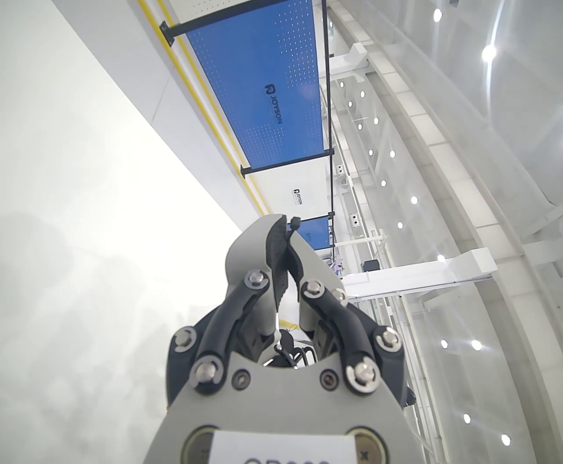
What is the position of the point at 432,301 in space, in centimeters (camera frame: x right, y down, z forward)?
(325.5, 154.6, 457.9)

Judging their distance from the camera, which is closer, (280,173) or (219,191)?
(219,191)

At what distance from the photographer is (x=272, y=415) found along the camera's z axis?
0.178ft

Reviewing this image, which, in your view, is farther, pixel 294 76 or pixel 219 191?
pixel 219 191

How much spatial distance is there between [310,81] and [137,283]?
1737 millimetres

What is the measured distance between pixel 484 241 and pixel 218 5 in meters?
4.156

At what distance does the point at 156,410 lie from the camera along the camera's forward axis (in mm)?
220

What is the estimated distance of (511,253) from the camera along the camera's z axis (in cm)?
277.6

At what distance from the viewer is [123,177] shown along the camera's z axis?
0.237 metres

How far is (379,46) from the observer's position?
4416 mm

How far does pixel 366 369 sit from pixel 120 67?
1575 millimetres

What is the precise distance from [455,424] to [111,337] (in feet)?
21.998

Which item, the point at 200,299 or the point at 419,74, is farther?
the point at 419,74

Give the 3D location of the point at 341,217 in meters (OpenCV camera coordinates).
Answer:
(1.535, -0.415, 5.820)

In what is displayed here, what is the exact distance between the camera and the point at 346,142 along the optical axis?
607.9 centimetres

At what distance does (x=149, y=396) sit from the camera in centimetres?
21.7

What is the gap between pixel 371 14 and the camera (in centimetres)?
441.8

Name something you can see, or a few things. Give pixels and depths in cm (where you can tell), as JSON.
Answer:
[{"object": "held tie", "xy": [294, 221]}, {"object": "blue panel", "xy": [265, 87], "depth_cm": 151.7}]
